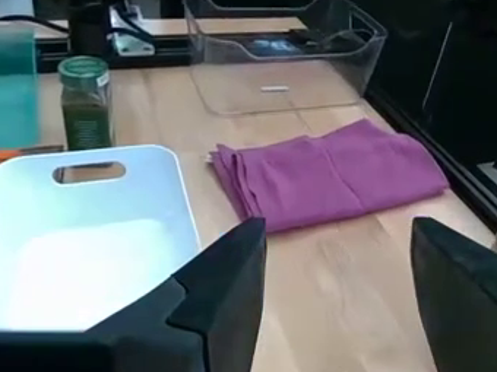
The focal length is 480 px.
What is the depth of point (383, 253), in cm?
45.0
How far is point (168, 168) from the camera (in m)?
0.399
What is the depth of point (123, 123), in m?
0.565
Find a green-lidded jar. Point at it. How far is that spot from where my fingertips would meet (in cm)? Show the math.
Where the fingertips would meet: pixel (336, 233), depth ≈ 10.9 cm
Green-lidded jar: pixel (82, 70), depth ≈ 44.3 cm
Ahead = object depth - fingertip depth = 44.3 - 10.9 = 33.4 cm
Right of the fingertips ≈ -20.6 cm
Down from the fingertips ≈ -9.6 cm
Total distance = √(ahead² + right² + down²) = √(33.4² + (-20.6)² + (-9.6)²) = 40.4 cm
